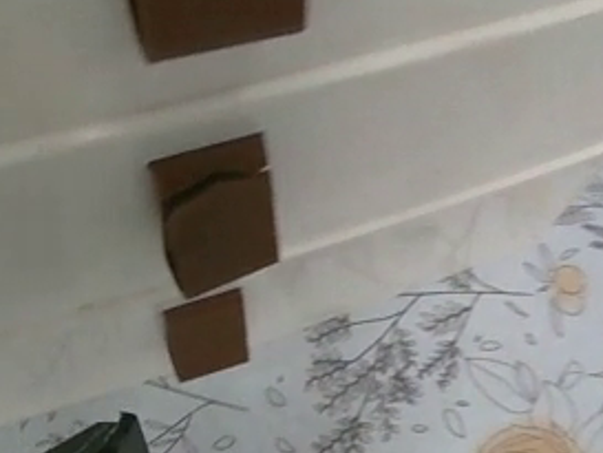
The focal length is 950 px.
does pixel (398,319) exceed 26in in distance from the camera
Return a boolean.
False
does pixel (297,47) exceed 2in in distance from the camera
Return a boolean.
True
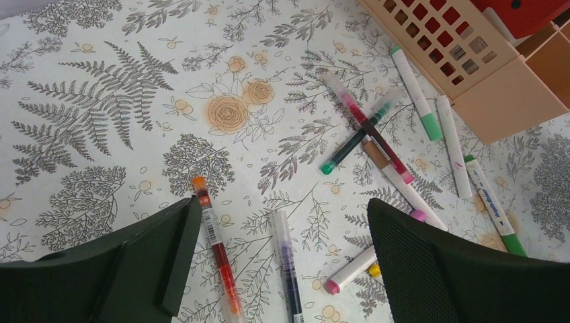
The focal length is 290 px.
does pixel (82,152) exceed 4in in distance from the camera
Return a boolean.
True
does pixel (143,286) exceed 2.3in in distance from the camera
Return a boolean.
True
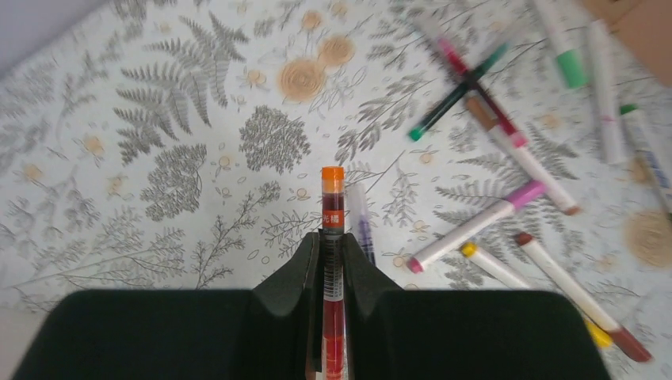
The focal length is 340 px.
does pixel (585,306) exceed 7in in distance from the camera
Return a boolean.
True
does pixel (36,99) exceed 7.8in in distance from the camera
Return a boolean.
True
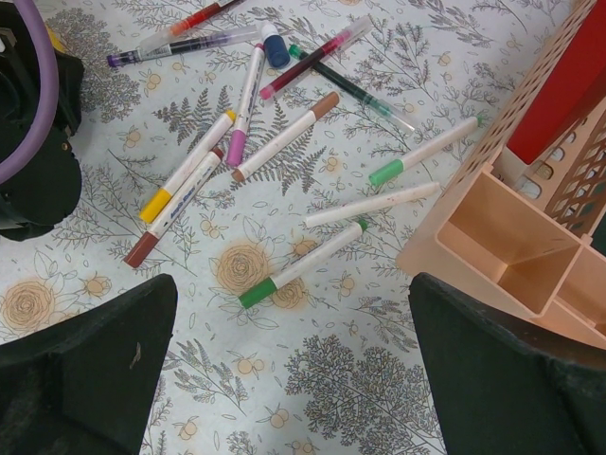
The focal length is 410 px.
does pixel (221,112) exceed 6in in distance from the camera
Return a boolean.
True
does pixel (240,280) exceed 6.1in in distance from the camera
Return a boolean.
True
